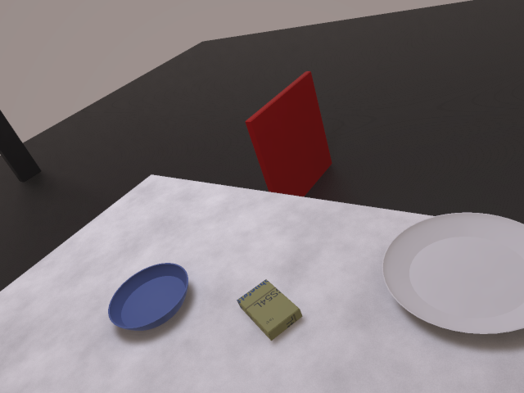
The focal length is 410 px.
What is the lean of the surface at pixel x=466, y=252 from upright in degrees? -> 90 degrees
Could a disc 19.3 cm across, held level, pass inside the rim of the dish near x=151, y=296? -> no
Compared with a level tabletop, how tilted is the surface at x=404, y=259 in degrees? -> 23 degrees
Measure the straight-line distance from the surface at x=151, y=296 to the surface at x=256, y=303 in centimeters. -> 14.4 cm
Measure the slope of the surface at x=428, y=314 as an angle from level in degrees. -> 27 degrees
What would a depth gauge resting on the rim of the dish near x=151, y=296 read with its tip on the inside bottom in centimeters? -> 1.4 cm
